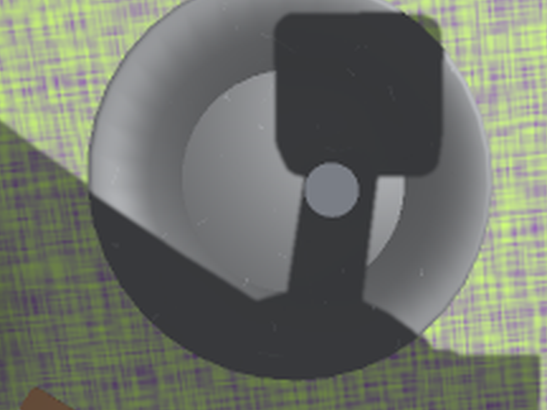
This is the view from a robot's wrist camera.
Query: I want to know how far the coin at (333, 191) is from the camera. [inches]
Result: ~16.0 inches
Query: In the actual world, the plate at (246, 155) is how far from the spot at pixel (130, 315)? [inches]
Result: ~3.9 inches
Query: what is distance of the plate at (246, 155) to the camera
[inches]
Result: ~16.2 inches
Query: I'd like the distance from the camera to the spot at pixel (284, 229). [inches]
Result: ~16.3 inches
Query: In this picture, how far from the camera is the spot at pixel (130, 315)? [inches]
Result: ~17.0 inches
